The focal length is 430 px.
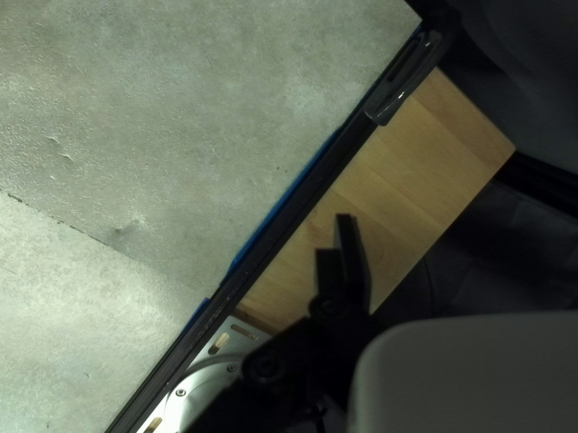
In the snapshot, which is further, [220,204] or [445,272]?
[445,272]

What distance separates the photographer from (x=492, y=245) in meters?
1.247

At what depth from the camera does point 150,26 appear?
0.312 metres

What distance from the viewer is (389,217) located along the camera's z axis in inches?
16.07

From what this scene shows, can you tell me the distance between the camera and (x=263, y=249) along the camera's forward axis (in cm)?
37.7

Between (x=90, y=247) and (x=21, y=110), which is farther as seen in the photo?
(x=90, y=247)

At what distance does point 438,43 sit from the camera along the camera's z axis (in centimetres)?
31.3

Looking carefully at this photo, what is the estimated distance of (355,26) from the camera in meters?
0.336

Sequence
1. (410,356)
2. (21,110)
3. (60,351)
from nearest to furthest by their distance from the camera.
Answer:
(410,356) < (21,110) < (60,351)

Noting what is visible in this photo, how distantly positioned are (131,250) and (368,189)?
218mm

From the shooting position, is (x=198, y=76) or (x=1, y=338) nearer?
(x=198, y=76)

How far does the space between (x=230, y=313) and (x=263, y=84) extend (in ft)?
0.664

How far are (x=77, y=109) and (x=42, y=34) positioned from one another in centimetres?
5.3

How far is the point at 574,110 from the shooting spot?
305 millimetres

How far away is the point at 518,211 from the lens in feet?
4.030

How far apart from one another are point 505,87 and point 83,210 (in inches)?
14.00

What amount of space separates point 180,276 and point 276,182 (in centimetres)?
12.2

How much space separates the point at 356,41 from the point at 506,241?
1084 millimetres

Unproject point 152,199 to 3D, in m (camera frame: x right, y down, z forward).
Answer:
(-0.113, -0.014, 0.359)

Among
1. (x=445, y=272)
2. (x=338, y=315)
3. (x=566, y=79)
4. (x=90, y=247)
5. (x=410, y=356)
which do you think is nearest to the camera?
(x=410, y=356)

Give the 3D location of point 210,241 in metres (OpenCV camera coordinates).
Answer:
(-0.069, 0.022, 0.382)

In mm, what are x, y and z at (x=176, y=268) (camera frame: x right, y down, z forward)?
(-101, 46, 386)

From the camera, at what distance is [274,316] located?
0.426 m
